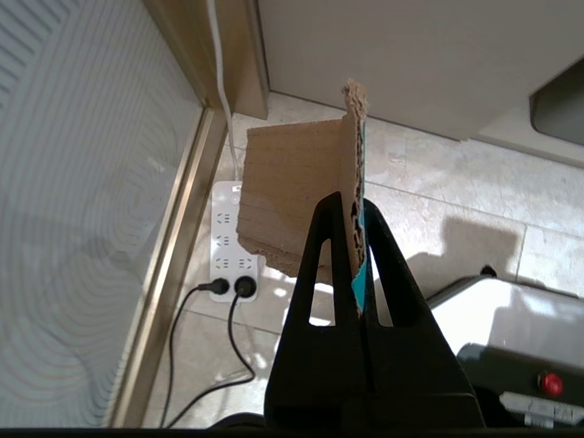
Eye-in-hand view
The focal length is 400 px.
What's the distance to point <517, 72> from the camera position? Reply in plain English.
Relative to the camera, point <517, 72> sits at a depth of 52.8 cm.
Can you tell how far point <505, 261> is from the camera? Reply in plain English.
The distance from the camera to point <505, 261> comes out to 78.0 cm.
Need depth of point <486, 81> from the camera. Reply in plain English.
The range from the camera to point <486, 81> is 57.0 cm.
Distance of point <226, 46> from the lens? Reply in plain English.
From the lens, point <226, 46> is about 59.0 cm away.
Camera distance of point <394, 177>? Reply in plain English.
Point <394, 177> appears at a camera distance of 80.3 cm.
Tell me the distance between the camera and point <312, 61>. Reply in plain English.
Point <312, 61> is at a depth of 66.3 cm.
